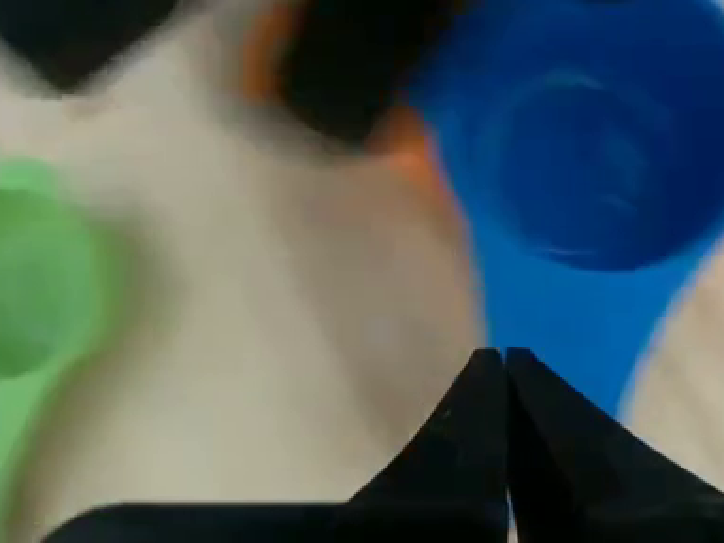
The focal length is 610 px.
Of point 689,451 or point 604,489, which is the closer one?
point 604,489

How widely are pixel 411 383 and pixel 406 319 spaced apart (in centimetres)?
2.0

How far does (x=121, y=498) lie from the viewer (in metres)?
0.206

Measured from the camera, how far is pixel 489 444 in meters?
0.068

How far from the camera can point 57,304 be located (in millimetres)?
201

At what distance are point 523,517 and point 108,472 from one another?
6.46 inches

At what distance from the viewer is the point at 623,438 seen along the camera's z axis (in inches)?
2.67

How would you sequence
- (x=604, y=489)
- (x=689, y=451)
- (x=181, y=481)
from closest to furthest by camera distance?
1. (x=604, y=489)
2. (x=689, y=451)
3. (x=181, y=481)

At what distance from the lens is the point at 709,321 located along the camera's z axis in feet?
0.589

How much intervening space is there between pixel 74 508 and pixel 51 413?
0.101 feet

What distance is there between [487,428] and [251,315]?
142 mm

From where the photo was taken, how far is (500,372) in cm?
9.2

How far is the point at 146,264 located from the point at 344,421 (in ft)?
0.274

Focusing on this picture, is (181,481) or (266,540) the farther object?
(181,481)

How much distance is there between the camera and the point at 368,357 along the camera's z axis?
19.7 centimetres

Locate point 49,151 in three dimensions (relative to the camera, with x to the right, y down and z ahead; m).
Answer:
(-0.104, -0.041, 0.223)

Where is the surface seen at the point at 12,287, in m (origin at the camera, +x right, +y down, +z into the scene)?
(-0.107, 0.005, 0.205)

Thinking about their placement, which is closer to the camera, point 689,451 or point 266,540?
point 266,540

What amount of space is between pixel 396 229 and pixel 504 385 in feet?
0.385

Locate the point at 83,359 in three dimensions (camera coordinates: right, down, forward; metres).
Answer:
(-0.089, 0.028, 0.213)

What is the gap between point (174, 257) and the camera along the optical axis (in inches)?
8.34

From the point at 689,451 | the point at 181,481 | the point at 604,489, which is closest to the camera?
the point at 604,489

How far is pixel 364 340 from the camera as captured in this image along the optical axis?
0.649 ft
